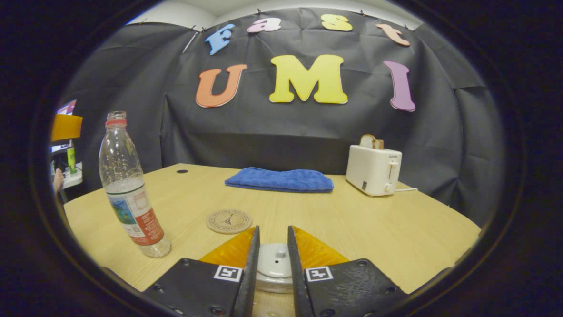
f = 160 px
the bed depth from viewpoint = not in frame
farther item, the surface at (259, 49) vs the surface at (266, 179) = the surface at (259, 49)
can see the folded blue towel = yep
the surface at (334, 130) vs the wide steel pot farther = wide steel pot not visible
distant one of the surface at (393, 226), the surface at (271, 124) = the surface at (271, 124)
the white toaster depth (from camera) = 426 millimetres
